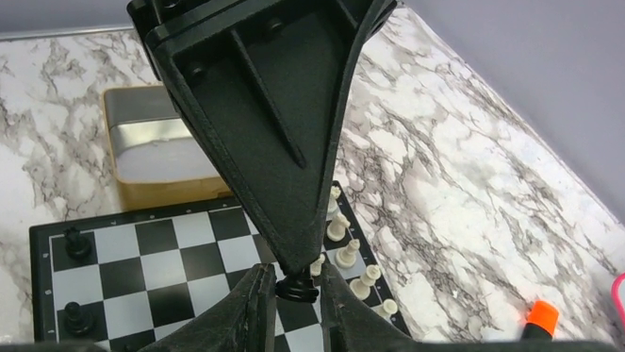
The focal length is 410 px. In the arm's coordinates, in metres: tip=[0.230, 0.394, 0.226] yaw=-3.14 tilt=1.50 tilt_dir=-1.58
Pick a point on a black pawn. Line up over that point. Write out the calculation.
Black pawn: at (77, 242)
Going straight down, the gripper lands at: (297, 272)
Offset right in the picture ≈ -0.138 m
Offset up in the picture ≈ 0.103 m
Picture right, in the arm's axes = (cos(yaw), sin(yaw)) = (cos(-3.14), sin(-3.14)) = (-1.000, -0.002)
Picture up, in the arm's axes = (-sin(yaw), cos(yaw)) = (0.002, -1.000)
Move = offset right * picture right + offset up * picture up = -0.138 * (-1.000, -0.002) + 0.103 * (0.002, -1.000) = (0.138, -0.103) m
Goal = tip + move = (0.230, 0.394) + (0.138, -0.103) = (0.368, 0.291) m
Length of the move = sqrt(0.138^2 + (-0.103)^2) = 0.172 m
Lined up before the move (within 0.02 m)? 0.172 >= 0.02, so no
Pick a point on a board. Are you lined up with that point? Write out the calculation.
Board: at (174, 253)
Going straight down, the gripper lands at: (297, 272)
Offset right in the picture ≈ -0.063 m
Offset up in the picture ≈ 0.108 m
Picture right, in the arm's axes = (cos(yaw), sin(yaw)) = (cos(-3.14), sin(-3.14)) = (-1.000, -0.002)
Picture up, in the arm's axes = (-sin(yaw), cos(yaw)) = (0.002, -1.000)
Move = offset right * picture right + offset up * picture up = -0.063 * (-1.000, -0.002) + 0.108 * (0.002, -1.000) = (0.063, -0.108) m
Goal = tip + move = (0.230, 0.394) + (0.063, -0.108) = (0.293, 0.286) m
Length of the move = sqrt(0.063^2 + (-0.108)^2) = 0.125 m
Lined up (within 0.02 m)? 0.125 >= 0.02, so no
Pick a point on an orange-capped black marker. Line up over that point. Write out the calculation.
Orange-capped black marker: at (543, 316)
Going straight down, the gripper lands at: (297, 272)
Offset right in the picture ≈ 0.298 m
Offset up in the picture ≈ 0.091 m (as if seen from straight overhead; perspective puts the point's pixel below the landing spot)
Picture right, in the arm's axes = (cos(yaw), sin(yaw)) = (cos(-3.14), sin(-3.14)) = (-1.000, -0.002)
Picture up, in the arm's axes = (-sin(yaw), cos(yaw)) = (0.002, -1.000)
Move = offset right * picture right + offset up * picture up = 0.298 * (-1.000, -0.002) + 0.091 * (0.002, -1.000) = (-0.298, -0.092) m
Goal = tip + move = (0.230, 0.394) + (-0.298, -0.092) = (-0.068, 0.302) m
Length of the move = sqrt((-0.298)^2 + (-0.092)^2) = 0.312 m
Lined up before the move (within 0.02 m)? 0.312 >= 0.02, so no
